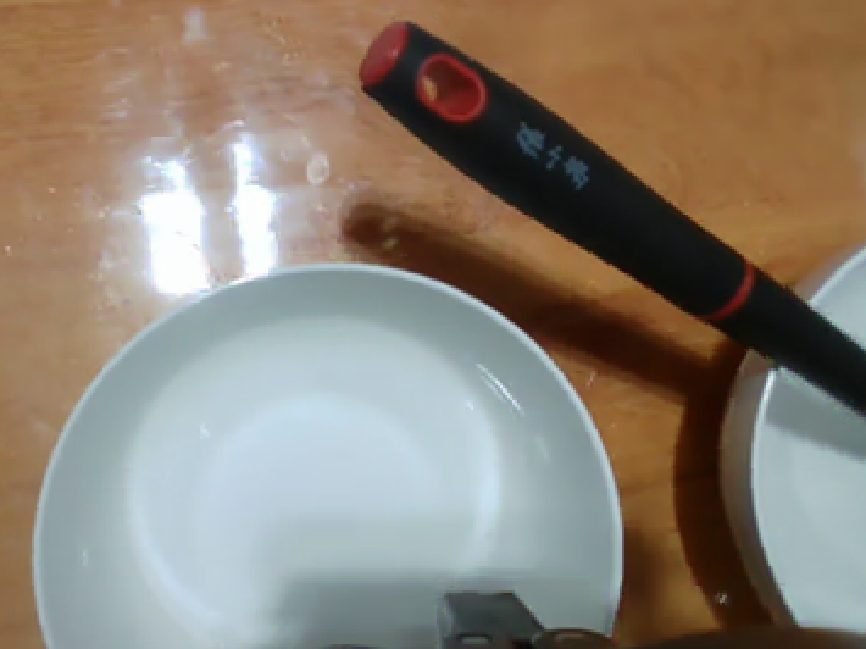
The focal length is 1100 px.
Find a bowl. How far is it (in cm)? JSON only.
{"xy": [330, 459], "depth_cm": 41.5}
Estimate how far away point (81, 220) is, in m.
0.421
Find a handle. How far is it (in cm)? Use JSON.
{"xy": [628, 213], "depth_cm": 25.8}
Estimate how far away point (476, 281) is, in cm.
42.9
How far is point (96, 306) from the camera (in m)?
0.422
